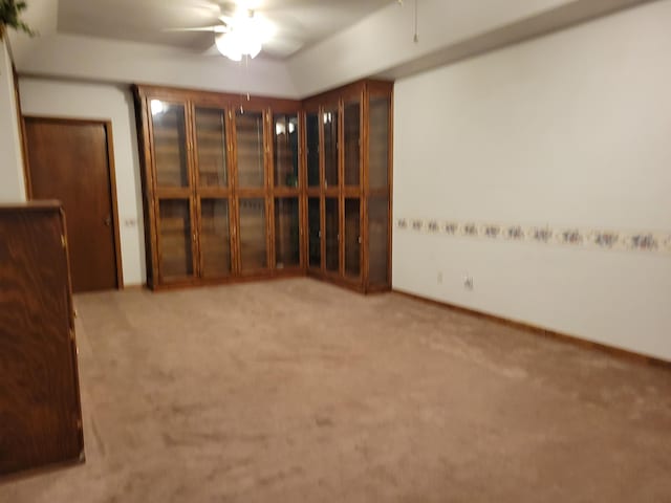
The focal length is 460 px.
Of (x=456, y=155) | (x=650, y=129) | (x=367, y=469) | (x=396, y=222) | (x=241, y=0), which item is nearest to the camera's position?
(x=367, y=469)

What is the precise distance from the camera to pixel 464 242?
4.32 m

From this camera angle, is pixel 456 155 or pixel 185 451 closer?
pixel 185 451

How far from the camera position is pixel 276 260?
245 inches

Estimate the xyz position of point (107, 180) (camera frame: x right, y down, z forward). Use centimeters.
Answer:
(-268, -83, 537)

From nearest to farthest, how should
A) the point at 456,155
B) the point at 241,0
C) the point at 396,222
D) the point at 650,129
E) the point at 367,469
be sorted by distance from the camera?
the point at 367,469
the point at 650,129
the point at 241,0
the point at 456,155
the point at 396,222

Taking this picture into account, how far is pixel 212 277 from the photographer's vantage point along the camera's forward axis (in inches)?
225

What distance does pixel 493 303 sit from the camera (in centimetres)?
409

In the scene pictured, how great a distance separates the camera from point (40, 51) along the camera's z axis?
4504 millimetres

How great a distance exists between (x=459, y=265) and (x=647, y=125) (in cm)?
191

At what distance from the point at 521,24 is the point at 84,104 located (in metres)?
4.57

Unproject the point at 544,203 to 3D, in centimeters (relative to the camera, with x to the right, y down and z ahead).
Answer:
(165, -38, 359)

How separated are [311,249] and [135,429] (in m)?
4.11

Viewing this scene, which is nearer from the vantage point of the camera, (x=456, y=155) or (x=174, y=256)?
(x=456, y=155)

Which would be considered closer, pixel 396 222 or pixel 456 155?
pixel 456 155

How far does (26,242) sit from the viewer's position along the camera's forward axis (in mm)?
1916

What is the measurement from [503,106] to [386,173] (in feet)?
5.27

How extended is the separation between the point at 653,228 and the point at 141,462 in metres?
3.28

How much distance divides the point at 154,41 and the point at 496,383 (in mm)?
4633

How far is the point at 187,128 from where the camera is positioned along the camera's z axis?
17.8 ft

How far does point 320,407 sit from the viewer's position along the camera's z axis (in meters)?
2.54

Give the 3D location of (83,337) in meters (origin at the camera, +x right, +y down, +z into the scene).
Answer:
(-2.09, 0.72, 3.78)

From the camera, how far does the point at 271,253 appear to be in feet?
20.0
